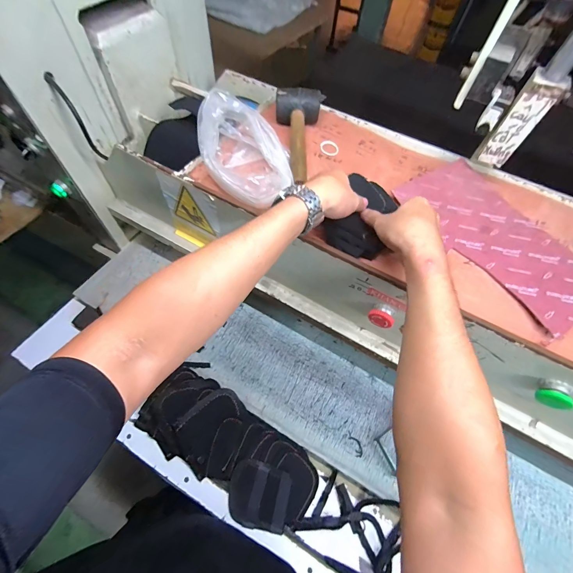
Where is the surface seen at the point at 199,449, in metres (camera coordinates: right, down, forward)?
(-0.155, 0.291, 0.523)

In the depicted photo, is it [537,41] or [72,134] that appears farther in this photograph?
[72,134]

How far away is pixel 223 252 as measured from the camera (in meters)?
0.291

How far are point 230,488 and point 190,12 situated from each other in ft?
3.126

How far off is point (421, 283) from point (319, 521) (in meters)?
0.468

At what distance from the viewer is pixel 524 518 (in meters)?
0.514

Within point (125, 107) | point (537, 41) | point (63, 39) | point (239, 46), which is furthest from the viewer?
point (239, 46)

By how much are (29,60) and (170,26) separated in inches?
11.81

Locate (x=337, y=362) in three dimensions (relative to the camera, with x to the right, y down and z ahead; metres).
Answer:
(0.111, 0.164, 0.636)

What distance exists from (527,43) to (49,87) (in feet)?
2.377

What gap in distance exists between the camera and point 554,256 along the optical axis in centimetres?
44.8

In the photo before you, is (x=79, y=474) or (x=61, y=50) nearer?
(x=79, y=474)

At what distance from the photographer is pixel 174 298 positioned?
0.864 ft

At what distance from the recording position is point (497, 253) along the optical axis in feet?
1.481

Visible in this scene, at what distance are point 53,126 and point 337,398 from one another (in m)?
0.723

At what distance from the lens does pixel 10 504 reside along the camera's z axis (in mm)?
169

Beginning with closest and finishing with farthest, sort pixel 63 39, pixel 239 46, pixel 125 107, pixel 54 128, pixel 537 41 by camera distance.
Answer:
pixel 537 41
pixel 63 39
pixel 54 128
pixel 125 107
pixel 239 46

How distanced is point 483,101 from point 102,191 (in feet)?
2.429

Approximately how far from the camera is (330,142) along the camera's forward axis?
577 millimetres

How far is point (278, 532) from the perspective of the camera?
490 mm

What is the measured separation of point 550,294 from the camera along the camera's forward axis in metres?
0.414

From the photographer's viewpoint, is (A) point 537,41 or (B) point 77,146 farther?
(B) point 77,146

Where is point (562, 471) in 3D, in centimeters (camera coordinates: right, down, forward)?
(51.5, 34.6, 54.7)
